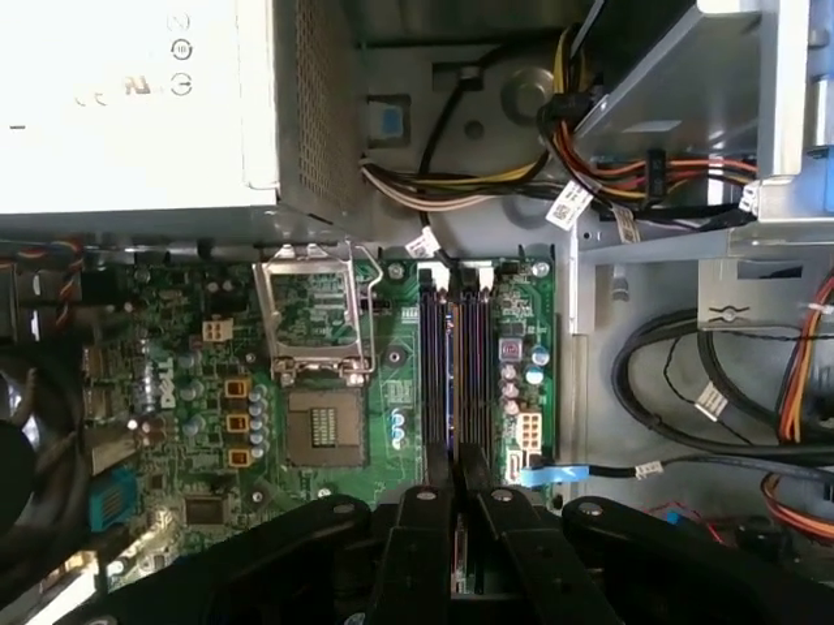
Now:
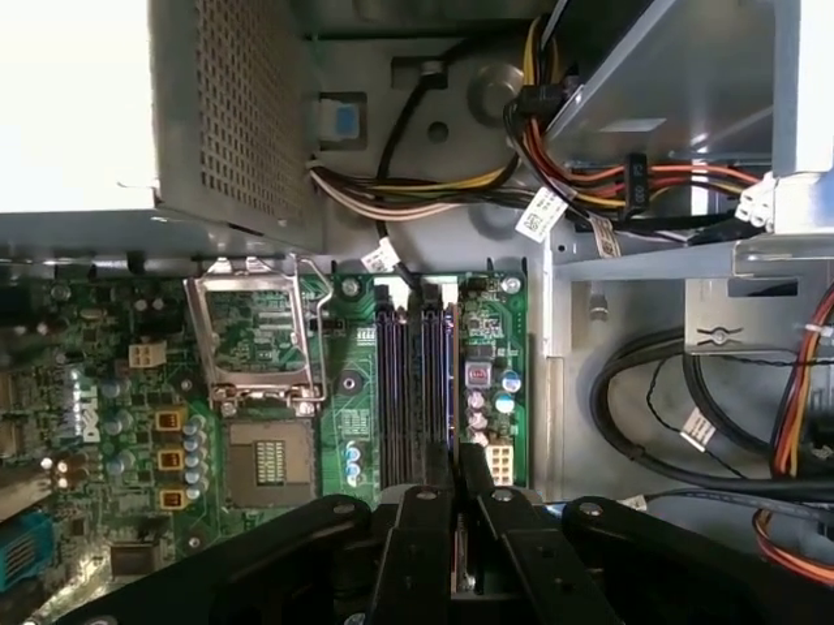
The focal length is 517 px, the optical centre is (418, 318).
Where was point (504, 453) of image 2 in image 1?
[534, 420]
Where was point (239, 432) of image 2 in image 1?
[296, 400]
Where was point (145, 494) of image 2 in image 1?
[214, 453]
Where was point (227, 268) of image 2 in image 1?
[291, 254]
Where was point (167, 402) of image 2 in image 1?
[234, 373]
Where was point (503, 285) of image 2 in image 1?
[533, 269]
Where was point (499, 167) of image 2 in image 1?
[531, 162]
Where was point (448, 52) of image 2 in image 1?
[485, 58]
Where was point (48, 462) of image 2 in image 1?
[134, 424]
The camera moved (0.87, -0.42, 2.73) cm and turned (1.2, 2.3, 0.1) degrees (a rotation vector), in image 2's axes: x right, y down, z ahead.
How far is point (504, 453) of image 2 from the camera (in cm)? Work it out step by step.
In image 1: (534, 420)
Lens distortion: small
With the camera's turn undone = (534, 420) rotated by (-1.2, -2.3, -0.1) degrees = (513, 430)
Shift in y = 430 - 453 = -23 px
Pixels from centre = 430 - 318 = 112 px
Depth = (focal length * move down - pixels from centre * move ahead) / shift = (517 * (-0.42) - 112 * 2.73) / (-23) = (-217.14 - 305.76) / (-23) = -522.9 / (-23) = 22.7 cm
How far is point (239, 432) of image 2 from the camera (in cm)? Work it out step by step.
In image 1: (296, 400)
Lens distortion: small
With the camera's turn undone = (296, 400) rotated by (-1.2, -2.3, -0.1) degrees = (274, 412)
Shift in x = 274 - 239 = 35 px
Pixels from centre = 274 - 418 = -144 px
Depth = (focal length * move right - pixels from centre * move ahead) / shift = (517 * 0.87 - (-144) * 2.73) / 35 = (449.79 - (-393.12)) / 35 = 842.91 / 35 = 24.1 cm
